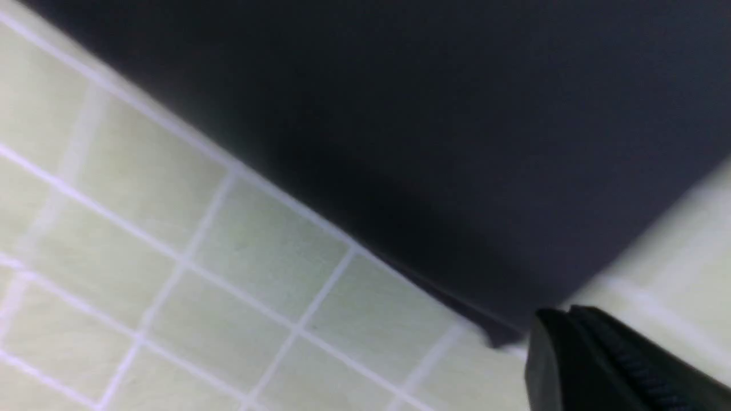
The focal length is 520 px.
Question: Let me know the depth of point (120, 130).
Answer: about 172 mm

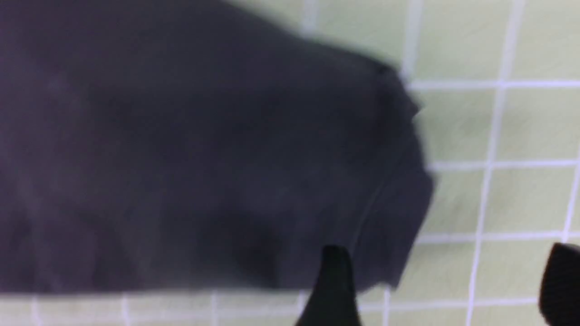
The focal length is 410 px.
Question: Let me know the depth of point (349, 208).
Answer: about 207 mm

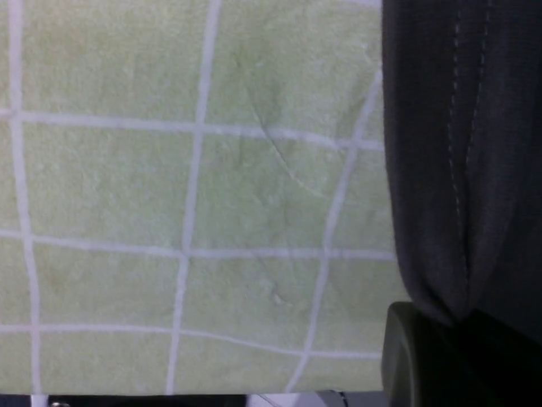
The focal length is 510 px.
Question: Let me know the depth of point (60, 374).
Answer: about 189 mm

